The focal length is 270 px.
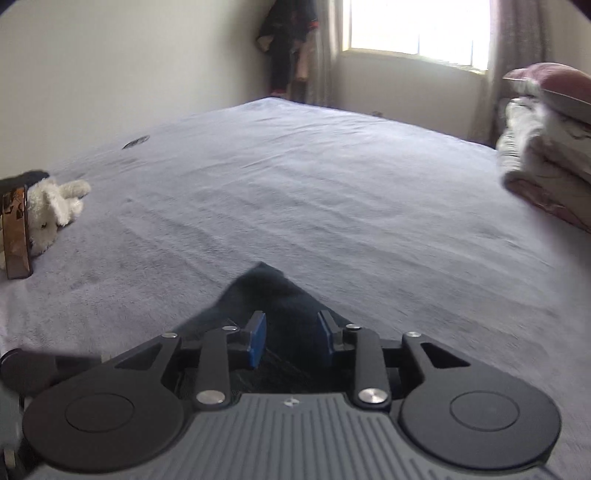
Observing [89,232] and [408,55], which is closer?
[89,232]

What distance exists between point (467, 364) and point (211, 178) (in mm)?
594

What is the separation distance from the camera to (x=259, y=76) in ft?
7.275

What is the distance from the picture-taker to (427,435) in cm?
3.9

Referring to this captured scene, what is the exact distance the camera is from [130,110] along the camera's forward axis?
1.426m

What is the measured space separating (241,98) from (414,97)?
5.064 feet

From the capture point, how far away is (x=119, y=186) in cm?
57.1

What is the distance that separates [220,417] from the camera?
4.9 cm

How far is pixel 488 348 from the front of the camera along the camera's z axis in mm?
231

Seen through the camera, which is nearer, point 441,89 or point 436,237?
point 436,237

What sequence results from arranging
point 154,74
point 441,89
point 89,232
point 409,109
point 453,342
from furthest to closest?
point 409,109
point 441,89
point 154,74
point 89,232
point 453,342

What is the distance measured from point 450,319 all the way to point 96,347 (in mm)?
393

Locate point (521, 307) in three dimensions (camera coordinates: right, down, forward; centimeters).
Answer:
(31.2, 7.7, 27.1)

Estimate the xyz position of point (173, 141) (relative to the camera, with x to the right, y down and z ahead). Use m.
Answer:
(-0.437, -0.403, 0.892)

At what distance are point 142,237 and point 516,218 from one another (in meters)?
0.757

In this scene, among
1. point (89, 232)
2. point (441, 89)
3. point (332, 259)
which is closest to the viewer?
point (332, 259)

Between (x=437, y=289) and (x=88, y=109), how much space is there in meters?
1.906

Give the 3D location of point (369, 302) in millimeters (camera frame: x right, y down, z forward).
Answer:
(86, 59, 296)

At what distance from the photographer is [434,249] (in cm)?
37.9

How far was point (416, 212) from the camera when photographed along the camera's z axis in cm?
47.2

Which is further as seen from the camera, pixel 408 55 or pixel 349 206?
pixel 408 55

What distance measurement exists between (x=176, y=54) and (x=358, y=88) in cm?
161.7

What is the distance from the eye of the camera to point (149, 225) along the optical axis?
421 millimetres
